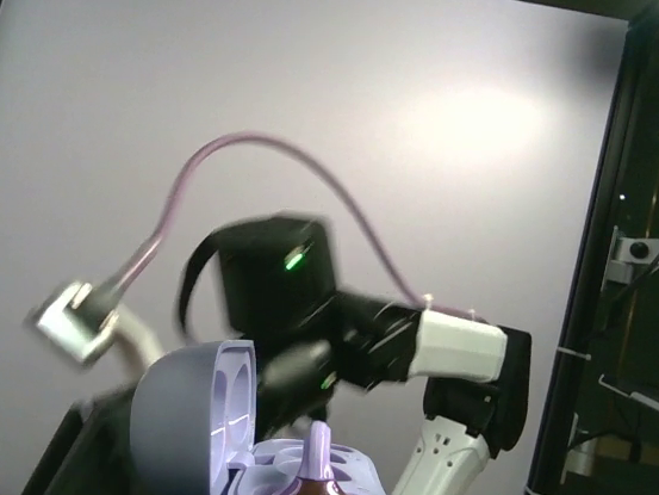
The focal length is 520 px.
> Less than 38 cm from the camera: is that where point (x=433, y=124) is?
Nope.
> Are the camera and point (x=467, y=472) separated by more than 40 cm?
Yep.
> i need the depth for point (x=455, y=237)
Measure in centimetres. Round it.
77 cm.
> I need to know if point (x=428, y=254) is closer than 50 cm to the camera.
Nope.
